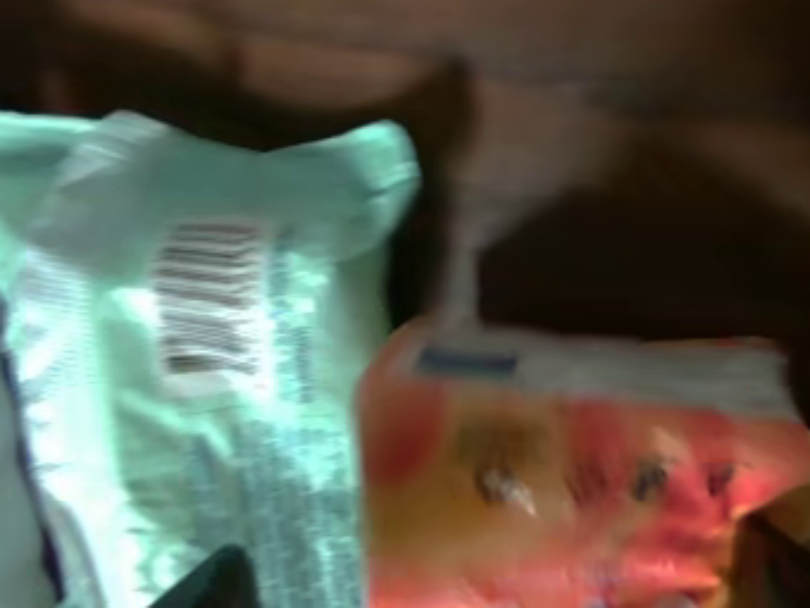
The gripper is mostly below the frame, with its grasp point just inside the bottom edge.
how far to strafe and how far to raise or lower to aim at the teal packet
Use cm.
left 3.9, then up 3.7

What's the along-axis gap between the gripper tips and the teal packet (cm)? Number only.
2.4

